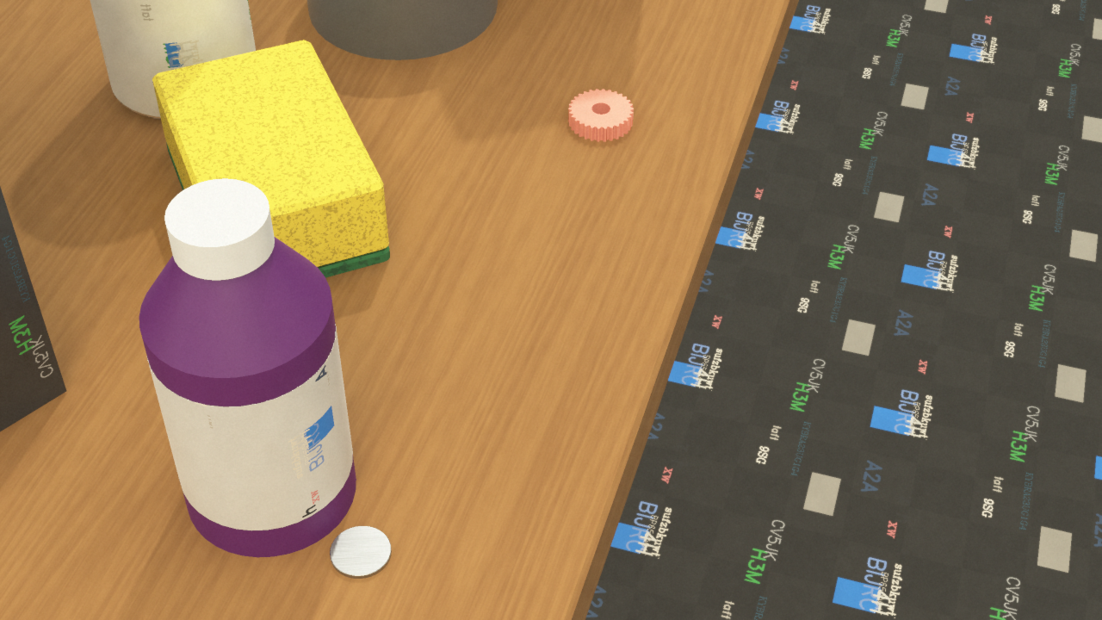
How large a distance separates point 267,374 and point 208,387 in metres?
0.018

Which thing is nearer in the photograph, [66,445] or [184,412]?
[184,412]

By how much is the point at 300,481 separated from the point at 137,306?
144 mm

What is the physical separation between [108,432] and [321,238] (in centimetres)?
10.9

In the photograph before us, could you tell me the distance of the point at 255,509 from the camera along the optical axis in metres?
0.500

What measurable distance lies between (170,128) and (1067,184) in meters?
1.288

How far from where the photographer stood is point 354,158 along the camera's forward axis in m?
0.604

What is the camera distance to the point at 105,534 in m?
0.525

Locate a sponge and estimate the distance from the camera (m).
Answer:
(280,150), 0.607 m

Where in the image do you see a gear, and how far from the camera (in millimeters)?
(600, 114), 678 millimeters

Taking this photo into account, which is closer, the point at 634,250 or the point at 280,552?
the point at 280,552

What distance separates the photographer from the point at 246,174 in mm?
596

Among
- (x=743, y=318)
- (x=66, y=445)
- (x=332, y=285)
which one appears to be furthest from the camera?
(x=743, y=318)

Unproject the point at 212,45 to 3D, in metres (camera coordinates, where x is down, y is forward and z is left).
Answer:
(-0.113, 0.661, 0.145)

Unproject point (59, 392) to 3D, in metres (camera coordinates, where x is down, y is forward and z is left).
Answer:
(0.030, 0.568, 0.181)

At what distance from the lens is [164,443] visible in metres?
0.554

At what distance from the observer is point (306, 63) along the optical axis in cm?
64.7

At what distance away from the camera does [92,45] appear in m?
0.725

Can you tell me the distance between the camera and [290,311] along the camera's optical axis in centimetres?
46.1
